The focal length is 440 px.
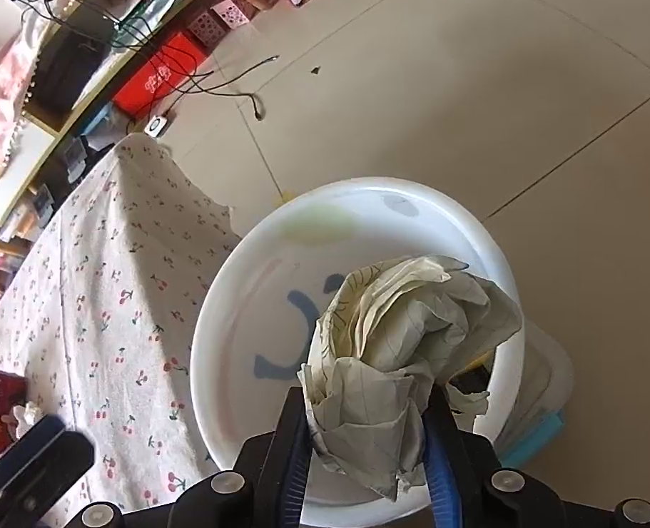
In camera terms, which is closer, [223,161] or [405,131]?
[405,131]

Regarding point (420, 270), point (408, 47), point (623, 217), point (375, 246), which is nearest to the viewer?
point (420, 270)

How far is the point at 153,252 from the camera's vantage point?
13.54 inches

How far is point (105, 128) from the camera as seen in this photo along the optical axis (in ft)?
3.710

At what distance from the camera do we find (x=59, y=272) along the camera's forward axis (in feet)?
1.274

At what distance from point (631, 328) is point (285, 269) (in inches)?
14.84

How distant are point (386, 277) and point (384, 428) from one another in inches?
1.45

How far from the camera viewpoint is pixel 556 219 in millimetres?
482

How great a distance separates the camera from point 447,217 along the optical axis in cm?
21.4

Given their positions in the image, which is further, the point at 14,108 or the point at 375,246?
the point at 14,108

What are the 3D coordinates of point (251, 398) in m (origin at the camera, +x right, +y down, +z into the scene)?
(-0.048, 0.086, 0.271)

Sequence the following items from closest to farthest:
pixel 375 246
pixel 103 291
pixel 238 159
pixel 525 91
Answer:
pixel 375 246 < pixel 103 291 < pixel 525 91 < pixel 238 159

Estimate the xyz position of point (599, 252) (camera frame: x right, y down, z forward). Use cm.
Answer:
(31.7, -1.7, 43.9)

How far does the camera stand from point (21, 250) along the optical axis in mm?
1280

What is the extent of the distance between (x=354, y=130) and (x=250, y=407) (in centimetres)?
55.1

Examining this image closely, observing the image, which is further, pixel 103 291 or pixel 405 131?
pixel 405 131

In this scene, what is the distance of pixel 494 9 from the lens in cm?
66.9

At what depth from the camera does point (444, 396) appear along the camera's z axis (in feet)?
0.344

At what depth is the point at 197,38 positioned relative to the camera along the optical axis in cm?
110.5

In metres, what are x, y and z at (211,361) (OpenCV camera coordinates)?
(-0.069, 0.058, 0.256)

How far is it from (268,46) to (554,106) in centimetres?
71.1

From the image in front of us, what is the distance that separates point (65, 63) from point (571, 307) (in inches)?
51.07

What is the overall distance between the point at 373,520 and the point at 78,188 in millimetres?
456
